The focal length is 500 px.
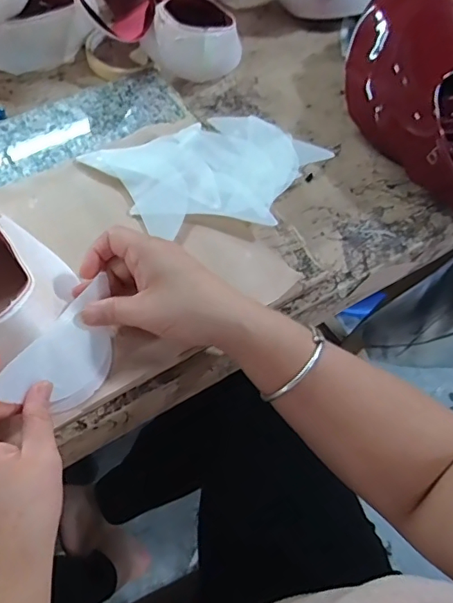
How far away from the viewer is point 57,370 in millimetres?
346

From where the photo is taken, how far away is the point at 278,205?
48.6 centimetres

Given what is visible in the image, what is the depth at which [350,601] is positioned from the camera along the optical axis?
0.968ft

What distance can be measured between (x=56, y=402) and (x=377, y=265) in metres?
0.306

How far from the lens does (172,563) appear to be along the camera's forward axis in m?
0.968

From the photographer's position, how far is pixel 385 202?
0.516 metres

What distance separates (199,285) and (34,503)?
16.9cm

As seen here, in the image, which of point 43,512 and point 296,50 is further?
point 296,50

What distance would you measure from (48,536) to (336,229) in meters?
0.356

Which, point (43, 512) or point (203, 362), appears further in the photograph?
point (203, 362)

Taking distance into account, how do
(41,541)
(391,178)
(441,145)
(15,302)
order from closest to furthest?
(41,541) < (15,302) < (441,145) < (391,178)

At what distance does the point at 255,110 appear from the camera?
551 millimetres

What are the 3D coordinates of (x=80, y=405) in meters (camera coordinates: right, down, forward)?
(-0.107, 0.076, 0.357)

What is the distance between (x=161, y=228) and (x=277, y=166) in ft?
0.410

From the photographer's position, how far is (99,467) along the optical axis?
1.040m

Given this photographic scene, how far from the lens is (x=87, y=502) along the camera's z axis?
777mm

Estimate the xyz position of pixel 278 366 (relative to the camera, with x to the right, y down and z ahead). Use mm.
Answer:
(35, 45, 359)

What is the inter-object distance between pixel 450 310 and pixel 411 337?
8.4 centimetres

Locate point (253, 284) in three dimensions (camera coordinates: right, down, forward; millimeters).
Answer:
(21, -14, 431)

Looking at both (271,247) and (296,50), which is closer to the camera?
(271,247)

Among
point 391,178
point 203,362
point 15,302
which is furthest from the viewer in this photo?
point 391,178

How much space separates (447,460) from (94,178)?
0.356m

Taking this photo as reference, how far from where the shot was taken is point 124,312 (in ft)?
1.152
